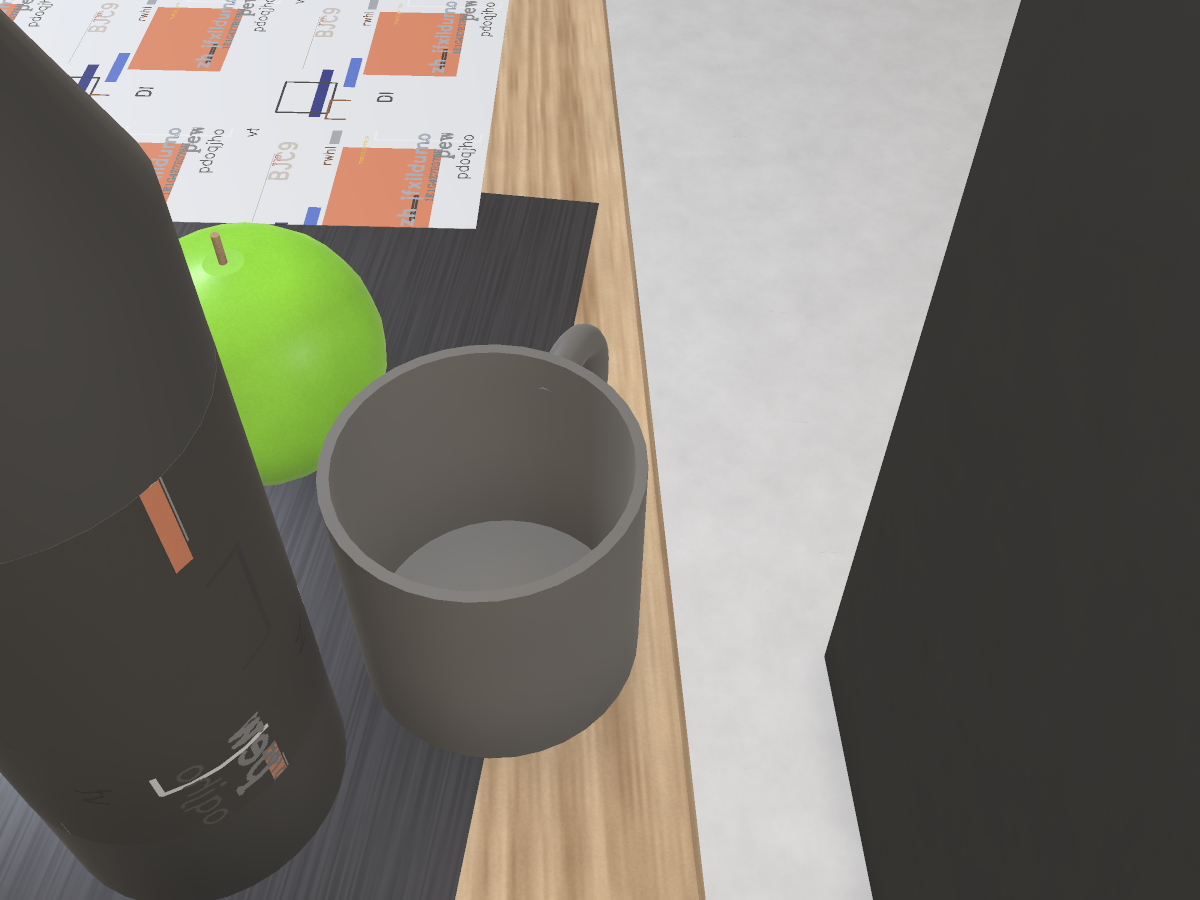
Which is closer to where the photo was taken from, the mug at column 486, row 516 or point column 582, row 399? point column 582, row 399
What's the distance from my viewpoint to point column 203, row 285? approximately 338 millimetres
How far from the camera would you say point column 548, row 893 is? approximately 305 millimetres
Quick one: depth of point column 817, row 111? approximately 1941 millimetres
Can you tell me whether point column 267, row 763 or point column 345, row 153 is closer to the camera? point column 267, row 763
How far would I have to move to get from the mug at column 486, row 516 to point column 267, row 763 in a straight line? approximately 118 millimetres
